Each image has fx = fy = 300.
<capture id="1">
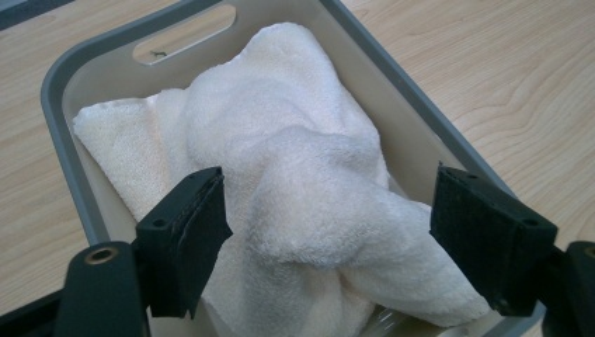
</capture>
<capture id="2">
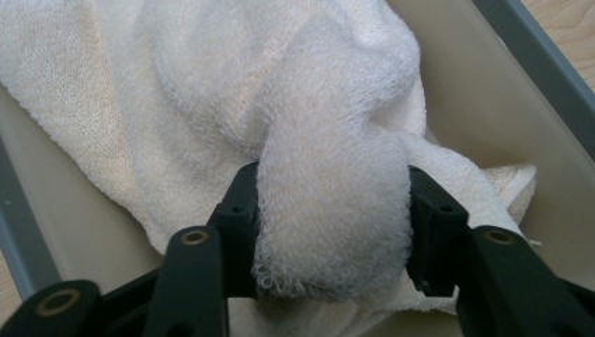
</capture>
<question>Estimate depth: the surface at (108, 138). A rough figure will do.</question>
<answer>0.12 metres</answer>
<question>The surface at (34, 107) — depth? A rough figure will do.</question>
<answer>0.12 metres</answer>
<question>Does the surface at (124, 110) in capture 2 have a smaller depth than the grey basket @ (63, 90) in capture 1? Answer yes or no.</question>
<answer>Yes</answer>
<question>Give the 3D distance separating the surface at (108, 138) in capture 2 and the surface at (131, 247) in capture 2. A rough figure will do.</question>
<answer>0.05 metres</answer>
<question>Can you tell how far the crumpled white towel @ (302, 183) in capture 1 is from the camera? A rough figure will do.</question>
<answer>0.11 metres</answer>
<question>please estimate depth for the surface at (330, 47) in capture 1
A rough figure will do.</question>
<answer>0.22 metres</answer>
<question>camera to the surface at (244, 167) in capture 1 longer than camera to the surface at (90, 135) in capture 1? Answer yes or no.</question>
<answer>No</answer>
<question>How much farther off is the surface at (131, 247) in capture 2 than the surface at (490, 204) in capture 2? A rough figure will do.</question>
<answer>0.04 metres</answer>
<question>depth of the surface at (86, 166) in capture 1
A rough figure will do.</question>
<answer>0.17 metres</answer>
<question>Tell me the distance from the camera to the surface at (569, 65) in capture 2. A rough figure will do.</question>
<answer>0.11 metres</answer>
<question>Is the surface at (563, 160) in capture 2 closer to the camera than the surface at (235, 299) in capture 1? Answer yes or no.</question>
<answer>Yes</answer>
